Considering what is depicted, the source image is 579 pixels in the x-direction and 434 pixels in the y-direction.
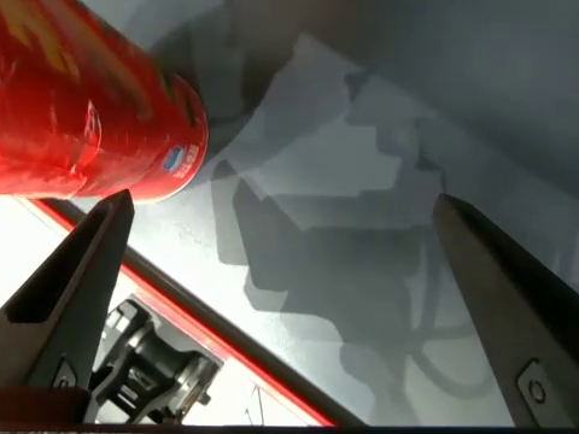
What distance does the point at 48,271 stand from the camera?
8.4cm

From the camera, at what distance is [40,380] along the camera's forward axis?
66 millimetres

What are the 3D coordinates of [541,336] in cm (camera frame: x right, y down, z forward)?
(5.0, 2.4, 8.2)

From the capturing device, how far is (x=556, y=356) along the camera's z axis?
0.256 feet

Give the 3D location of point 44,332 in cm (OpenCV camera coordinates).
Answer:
(-4.5, 2.1, 6.9)

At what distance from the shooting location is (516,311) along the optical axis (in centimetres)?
8.9

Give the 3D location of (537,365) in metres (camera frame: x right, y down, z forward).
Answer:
(0.050, 0.030, 0.084)

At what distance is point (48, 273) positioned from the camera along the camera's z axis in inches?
3.28

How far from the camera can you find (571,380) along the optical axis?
0.075 meters

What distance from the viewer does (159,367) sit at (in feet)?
3.004

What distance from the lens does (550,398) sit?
0.081 meters

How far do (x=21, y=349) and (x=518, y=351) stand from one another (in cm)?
10.1

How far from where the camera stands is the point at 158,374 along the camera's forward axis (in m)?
0.912
